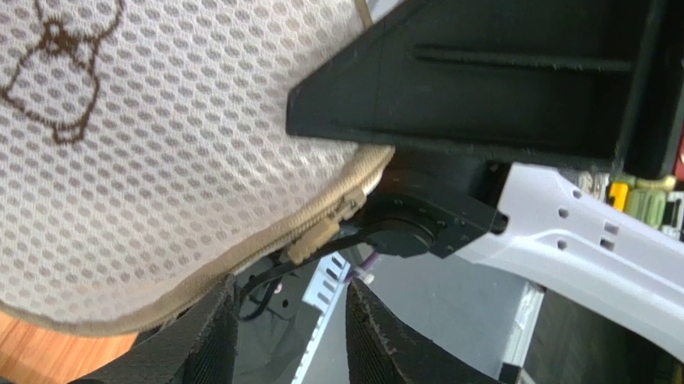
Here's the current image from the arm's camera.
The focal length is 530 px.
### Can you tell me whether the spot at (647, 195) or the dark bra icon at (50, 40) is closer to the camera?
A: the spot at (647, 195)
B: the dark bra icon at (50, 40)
B: the dark bra icon at (50, 40)

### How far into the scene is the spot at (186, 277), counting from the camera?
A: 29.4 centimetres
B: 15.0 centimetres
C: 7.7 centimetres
B: 15.0 centimetres

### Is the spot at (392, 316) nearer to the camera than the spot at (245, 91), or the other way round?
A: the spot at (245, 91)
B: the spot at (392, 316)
B: the spot at (392, 316)

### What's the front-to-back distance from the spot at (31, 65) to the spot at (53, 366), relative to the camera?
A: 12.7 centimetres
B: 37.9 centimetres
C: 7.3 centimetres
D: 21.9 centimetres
A: 12.7 centimetres

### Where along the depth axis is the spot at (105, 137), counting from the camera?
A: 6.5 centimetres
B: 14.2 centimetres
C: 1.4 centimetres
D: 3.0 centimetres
B: 14.2 centimetres

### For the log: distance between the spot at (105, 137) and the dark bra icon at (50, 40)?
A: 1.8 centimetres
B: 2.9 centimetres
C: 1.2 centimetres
B: 2.9 centimetres

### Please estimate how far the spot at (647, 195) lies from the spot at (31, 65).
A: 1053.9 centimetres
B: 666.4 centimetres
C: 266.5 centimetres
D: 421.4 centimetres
D: 421.4 centimetres

